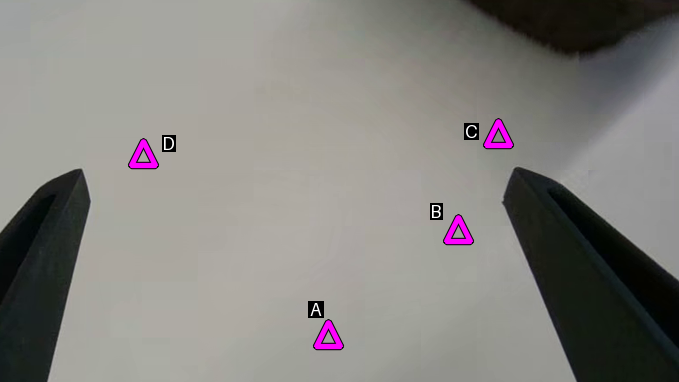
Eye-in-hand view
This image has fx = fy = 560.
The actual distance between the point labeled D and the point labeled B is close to 214 mm.
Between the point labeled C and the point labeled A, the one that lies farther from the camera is the point labeled C.
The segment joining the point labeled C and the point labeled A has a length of 178 mm.
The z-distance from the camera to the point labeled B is 375 mm.
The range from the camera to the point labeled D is 369 mm.
